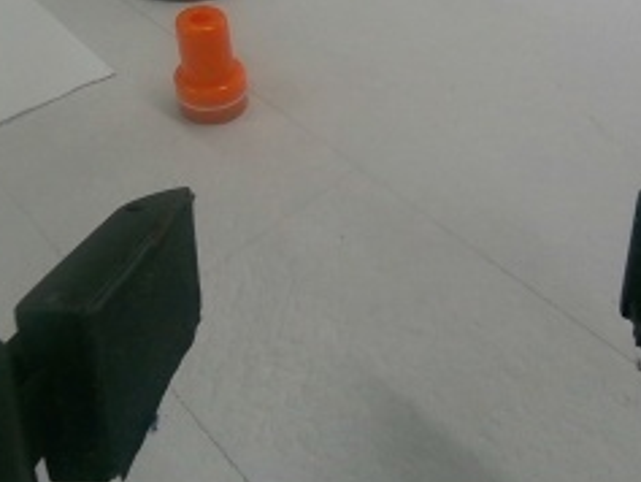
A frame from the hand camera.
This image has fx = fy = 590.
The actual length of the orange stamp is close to 4.1 centimeters.
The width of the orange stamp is 2.2 centimeters.
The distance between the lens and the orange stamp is 20.3 centimeters.
